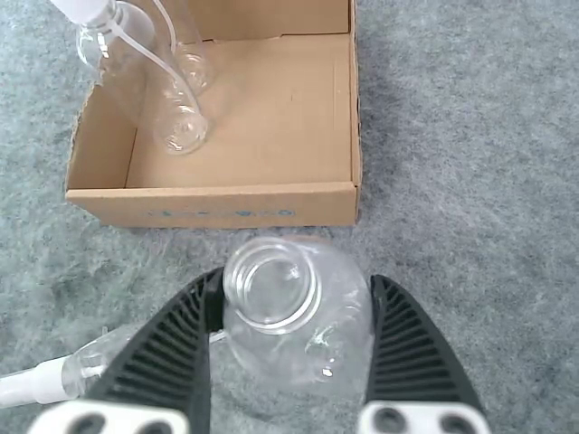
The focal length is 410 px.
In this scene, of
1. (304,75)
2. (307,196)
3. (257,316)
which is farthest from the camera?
(304,75)

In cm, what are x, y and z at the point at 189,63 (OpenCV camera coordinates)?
(-9.5, -13.6, 35.8)

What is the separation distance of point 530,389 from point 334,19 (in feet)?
1.061

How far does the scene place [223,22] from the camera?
0.371 m

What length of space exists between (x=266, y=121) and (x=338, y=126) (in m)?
0.065

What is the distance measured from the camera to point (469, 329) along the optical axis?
278mm

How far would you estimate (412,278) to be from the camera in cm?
29.5

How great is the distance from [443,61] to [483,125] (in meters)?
0.073

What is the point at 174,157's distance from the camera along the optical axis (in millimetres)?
358

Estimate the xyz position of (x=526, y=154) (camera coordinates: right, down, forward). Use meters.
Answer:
(0.179, -0.051, 0.321)

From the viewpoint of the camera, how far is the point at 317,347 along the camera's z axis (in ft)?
0.401

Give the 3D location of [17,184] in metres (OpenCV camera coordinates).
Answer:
(-0.262, -0.032, 0.382)

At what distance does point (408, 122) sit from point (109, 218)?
25.4 cm

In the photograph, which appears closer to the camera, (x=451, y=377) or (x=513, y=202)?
(x=451, y=377)

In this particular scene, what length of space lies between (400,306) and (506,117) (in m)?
0.283

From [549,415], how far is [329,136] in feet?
0.822

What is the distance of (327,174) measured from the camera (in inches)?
13.09

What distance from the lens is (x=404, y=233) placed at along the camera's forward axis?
1.011 ft

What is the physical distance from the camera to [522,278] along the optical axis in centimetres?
28.7

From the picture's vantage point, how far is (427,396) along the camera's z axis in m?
0.085

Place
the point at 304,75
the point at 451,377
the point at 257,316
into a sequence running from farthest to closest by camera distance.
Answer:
the point at 304,75
the point at 257,316
the point at 451,377

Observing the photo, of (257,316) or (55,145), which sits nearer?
(257,316)
